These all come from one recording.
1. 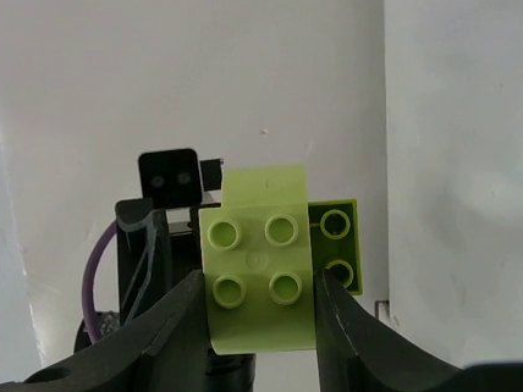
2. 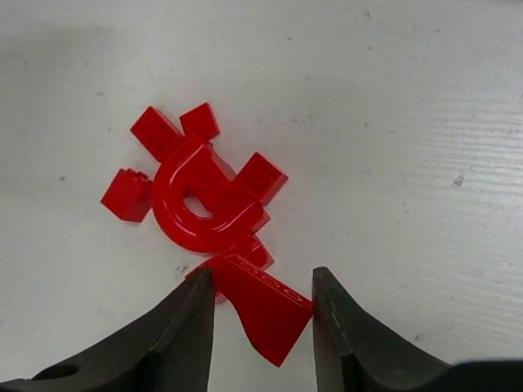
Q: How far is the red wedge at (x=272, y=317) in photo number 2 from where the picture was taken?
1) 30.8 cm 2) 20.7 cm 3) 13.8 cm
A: 3)
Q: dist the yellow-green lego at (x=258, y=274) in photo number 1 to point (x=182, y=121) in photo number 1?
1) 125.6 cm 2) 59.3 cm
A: 2)
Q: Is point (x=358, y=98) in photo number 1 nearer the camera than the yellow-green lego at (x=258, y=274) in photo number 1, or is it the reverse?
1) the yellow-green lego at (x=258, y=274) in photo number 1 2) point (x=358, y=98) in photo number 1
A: 1)
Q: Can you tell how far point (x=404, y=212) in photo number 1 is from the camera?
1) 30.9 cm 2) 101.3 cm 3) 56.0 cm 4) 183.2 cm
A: 3)
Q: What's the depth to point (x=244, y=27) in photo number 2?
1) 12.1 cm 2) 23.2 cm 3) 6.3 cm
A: 2)
